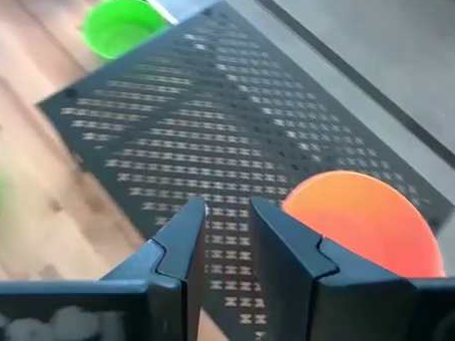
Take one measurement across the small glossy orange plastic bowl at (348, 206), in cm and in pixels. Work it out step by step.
Physical size ≈ 10.5 cm
Edge pixels: (302, 181), (441, 256)
Apparent size = √((441 − 302)² + (256 − 181)²) = 158 px
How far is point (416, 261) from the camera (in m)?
0.225
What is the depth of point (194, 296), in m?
0.077
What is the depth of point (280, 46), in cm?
169.8
